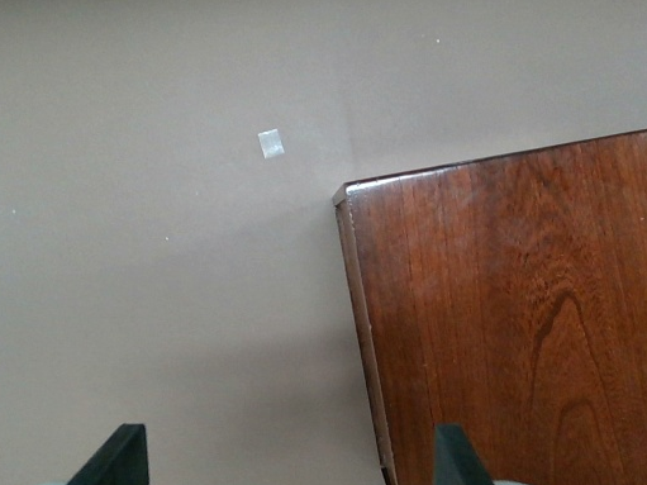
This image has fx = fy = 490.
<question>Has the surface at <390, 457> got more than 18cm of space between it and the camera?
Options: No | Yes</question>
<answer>Yes</answer>
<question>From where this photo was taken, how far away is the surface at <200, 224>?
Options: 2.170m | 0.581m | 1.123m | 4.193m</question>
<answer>0.581m</answer>
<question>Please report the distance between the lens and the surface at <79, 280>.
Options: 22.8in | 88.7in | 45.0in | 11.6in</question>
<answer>22.8in</answer>
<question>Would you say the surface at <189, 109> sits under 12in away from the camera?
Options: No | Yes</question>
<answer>No</answer>
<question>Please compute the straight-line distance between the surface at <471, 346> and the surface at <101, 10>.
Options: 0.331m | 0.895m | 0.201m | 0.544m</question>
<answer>0.544m</answer>
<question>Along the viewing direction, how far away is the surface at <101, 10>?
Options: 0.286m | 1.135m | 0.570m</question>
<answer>0.570m</answer>
